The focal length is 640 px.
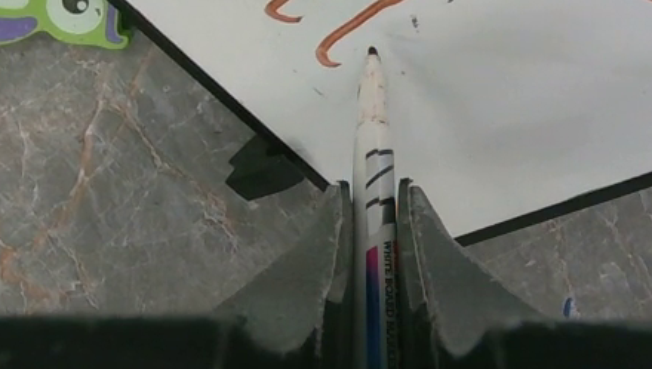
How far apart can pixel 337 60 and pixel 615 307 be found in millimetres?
235

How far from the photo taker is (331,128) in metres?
0.23

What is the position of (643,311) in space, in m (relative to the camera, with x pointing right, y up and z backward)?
(0.178, -0.072, -0.350)

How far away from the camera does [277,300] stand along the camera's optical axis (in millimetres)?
82

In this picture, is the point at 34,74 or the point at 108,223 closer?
the point at 34,74

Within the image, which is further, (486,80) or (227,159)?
(227,159)

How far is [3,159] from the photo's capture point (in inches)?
9.64

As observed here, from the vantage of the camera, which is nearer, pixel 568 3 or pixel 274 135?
pixel 568 3

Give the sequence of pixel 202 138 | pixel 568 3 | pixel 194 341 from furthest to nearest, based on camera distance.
pixel 202 138
pixel 568 3
pixel 194 341

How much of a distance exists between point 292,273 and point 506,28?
0.11 meters

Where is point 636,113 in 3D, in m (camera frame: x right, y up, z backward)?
(0.093, 0.021, -0.181)

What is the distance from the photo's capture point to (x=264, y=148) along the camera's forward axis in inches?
9.71

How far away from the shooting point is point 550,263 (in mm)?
322

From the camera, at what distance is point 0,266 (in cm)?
25.8

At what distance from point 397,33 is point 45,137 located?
14.0 centimetres

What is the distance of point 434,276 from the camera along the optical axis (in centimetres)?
9.0

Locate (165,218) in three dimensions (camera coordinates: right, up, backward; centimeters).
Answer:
(-6.4, -1.3, -26.7)

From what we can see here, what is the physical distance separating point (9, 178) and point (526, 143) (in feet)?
0.61

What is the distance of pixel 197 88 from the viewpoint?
0.825 ft

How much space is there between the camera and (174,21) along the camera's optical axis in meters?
0.21

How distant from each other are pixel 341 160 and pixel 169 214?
0.252ft

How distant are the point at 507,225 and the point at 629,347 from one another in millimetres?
212

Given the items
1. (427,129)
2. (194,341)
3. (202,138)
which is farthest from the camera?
(202,138)
